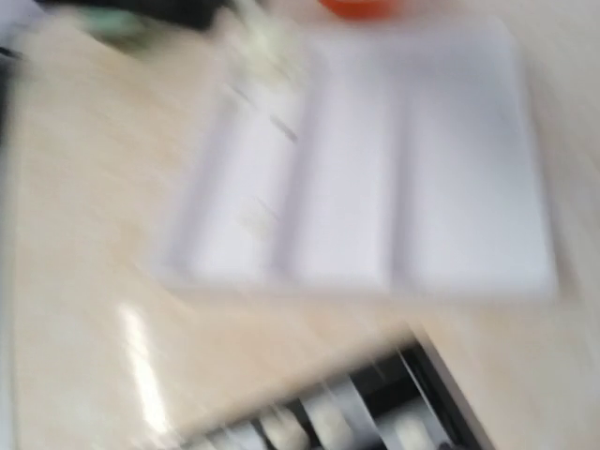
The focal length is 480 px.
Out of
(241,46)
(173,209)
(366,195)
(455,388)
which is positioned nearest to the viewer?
(455,388)

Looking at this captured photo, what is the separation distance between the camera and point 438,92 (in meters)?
0.414

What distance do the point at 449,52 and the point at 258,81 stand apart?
18.9 cm

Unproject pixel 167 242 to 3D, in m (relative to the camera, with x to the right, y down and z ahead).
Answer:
(-0.104, 0.014, 0.381)

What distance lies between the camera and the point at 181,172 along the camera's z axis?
42.5 centimetres

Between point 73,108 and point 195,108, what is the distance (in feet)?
0.556

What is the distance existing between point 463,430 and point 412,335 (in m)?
0.071

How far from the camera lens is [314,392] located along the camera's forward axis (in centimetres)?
27.8

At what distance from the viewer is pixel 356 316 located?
12.40 inches

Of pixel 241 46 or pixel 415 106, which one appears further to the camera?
pixel 241 46

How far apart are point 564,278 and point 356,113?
0.730ft

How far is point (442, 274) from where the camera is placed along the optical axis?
318 millimetres

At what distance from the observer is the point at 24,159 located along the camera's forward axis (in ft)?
1.619

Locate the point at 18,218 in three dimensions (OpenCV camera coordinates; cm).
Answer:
(-27.9, -0.7, 44.1)

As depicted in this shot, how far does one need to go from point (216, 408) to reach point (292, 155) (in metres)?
0.214

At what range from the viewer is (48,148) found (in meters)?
0.494

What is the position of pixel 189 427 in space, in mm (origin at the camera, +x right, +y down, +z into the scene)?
(-69, 132, 295)

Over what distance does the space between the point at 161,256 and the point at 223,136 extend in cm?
13.0

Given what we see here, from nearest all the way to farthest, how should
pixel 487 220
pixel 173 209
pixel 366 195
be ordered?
pixel 487 220 < pixel 366 195 < pixel 173 209

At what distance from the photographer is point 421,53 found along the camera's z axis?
0.432m

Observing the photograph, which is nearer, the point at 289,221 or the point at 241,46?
the point at 289,221

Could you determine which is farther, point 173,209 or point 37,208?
point 37,208

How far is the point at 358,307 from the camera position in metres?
0.318
